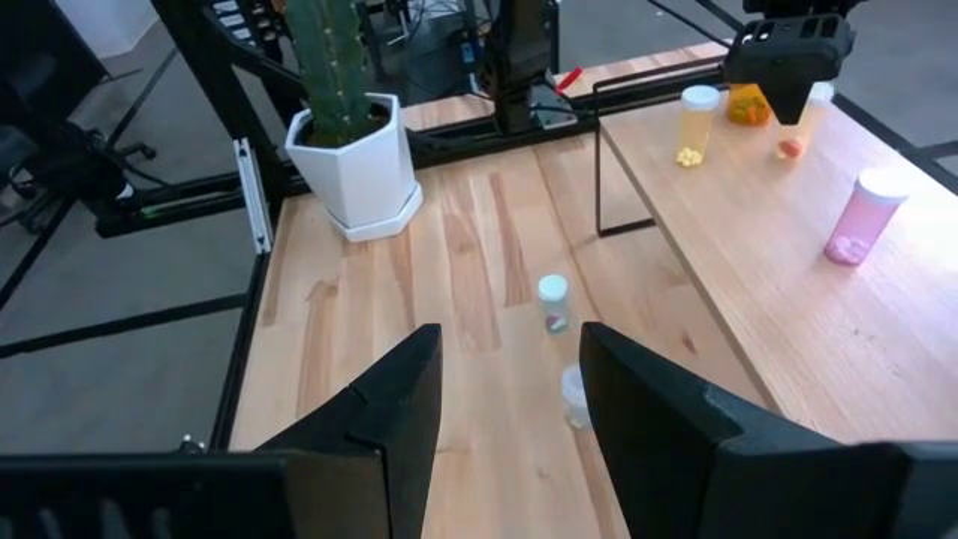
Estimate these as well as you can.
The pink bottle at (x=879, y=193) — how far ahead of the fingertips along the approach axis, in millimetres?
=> 171 mm.
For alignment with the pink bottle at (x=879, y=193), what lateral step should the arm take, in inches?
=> 8.4 in right.
